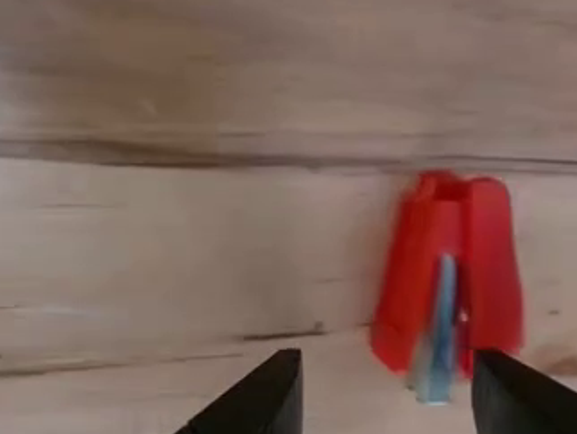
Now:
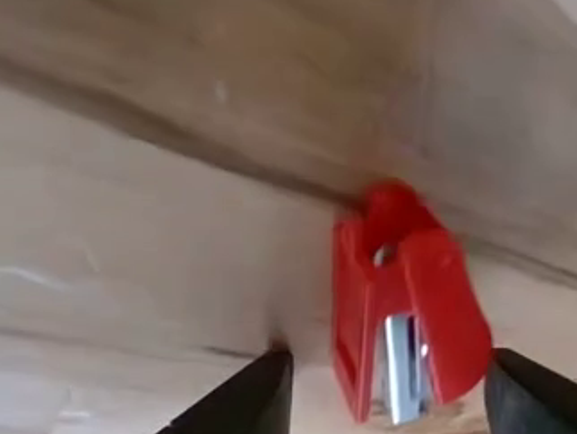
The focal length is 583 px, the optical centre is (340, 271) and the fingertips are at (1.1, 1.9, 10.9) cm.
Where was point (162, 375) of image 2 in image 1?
[217, 376]
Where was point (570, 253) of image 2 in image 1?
[534, 141]
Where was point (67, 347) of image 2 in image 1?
[118, 368]
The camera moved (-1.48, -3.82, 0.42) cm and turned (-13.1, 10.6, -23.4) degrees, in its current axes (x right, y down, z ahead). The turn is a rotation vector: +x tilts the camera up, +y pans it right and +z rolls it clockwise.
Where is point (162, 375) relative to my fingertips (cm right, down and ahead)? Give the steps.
Match in image 1: (217, 376)
Lens distortion: small
With the camera's turn undone = (217, 376) rotated by (13.1, -10.6, 23.4) degrees = (95, 164)
Parallax in y = 164 − 375 = -211 px
Pixels from centre = 164 − 271 = -107 px
Depth = (focal length × move down − pixels from centre × move ahead) / parallax = (583 × (-3.82) − (-107) × 0.42) / (-211) = (-2227.06 − (-44.94)) / (-211) = -2182.12 / (-211) = 10.3 cm
Right of the camera = (x − centre x) × depth / focal length = (162 − 340) × 10.3 / 583 = -3.1 cm
Down from the camera = (y − centre y) × depth / focal length = (375 − 271) × 10.3 / 583 = 1.8 cm
From the fingertips = (right, down, depth) − fingertips = (-3.1, 1.8, 10.3) − (1.1, 1.9, 10.9) = (-4.2, -0.1, -0.6) cm
If I closed now, would that point be between the fingertips? maybe
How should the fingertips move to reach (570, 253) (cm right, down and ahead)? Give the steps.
Match in image 1: (534, 141)
Lens distortion: small
With the camera's turn undone = (534, 141) rotated by (13.1, -10.6, 23.4) degrees = (493, 76)
Parallax in y = 76 − 253 = -177 px
Pixels from centre = 76 − 271 = -195 px
Depth = (focal length × move down − pixels from centre × move ahead) / parallax = (583 × (-3.82) − (-195) × 0.42) / (-177) = (-2227.06 − (-81.9)) / (-177) = -2145.16 / (-177) = 12.1 cm
Right of the camera = (x − centre x) × depth / focal length = (570 − 340) × 12.1 / 583 = 4.8 cm
Down from the camera = (y − centre y) × depth / focal length = (253 − 271) × 12.1 / 583 = -0.4 cm
From the fingertips = (right, down, depth) − fingertips = (4.8, -0.4, 12.1) − (1.1, 1.9, 10.9) = (3.7, -2.3, 1.2) cm
If I closed now, would that point be between the fingertips? no
